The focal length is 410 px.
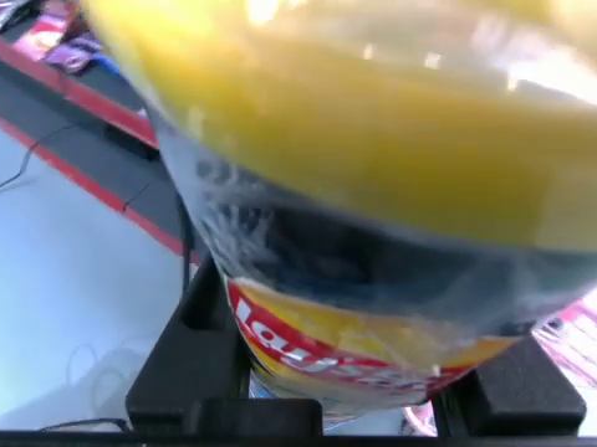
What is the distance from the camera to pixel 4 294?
1154 millimetres

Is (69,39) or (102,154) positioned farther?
(102,154)

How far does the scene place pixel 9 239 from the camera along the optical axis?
4.094ft

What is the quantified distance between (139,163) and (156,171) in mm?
65

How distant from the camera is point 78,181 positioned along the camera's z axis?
126.2 centimetres

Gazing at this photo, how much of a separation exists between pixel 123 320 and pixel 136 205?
1.049ft

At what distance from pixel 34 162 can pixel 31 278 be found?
44.5cm

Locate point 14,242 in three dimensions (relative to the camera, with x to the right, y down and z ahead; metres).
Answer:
(-0.863, 0.059, 1.240)

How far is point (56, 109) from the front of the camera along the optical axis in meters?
1.40

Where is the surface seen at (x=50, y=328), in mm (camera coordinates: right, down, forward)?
(-663, 282, 1092)

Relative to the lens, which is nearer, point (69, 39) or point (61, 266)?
point (69, 39)

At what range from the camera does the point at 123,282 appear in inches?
44.87

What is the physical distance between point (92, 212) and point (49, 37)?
1.700 ft

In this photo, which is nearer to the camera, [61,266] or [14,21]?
[14,21]

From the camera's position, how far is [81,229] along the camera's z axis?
123.8cm

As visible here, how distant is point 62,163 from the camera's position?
1.28m

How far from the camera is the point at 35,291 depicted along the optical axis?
1.15 meters

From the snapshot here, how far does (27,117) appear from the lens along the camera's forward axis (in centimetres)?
139.1

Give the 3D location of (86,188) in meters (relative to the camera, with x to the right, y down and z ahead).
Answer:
(-0.647, -0.108, 1.250)

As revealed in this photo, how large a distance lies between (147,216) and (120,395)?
464 mm

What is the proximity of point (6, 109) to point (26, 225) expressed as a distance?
18.25 inches
